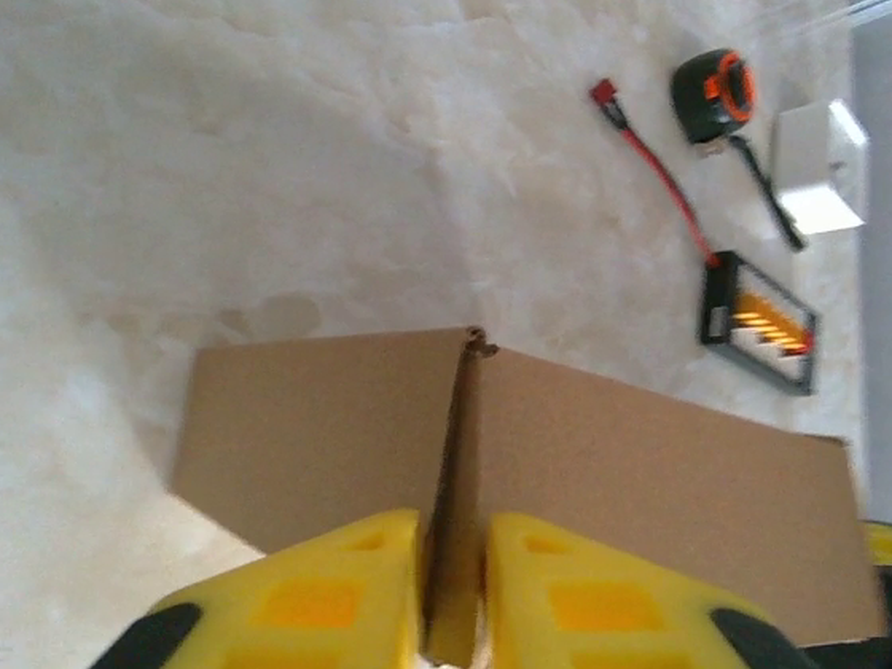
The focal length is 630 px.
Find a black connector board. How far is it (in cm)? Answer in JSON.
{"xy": [754, 324], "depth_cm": 43.0}
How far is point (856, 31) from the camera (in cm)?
70.6
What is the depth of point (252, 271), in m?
0.234
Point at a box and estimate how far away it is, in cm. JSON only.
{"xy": [316, 435], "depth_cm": 14.2}
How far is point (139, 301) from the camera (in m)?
0.209
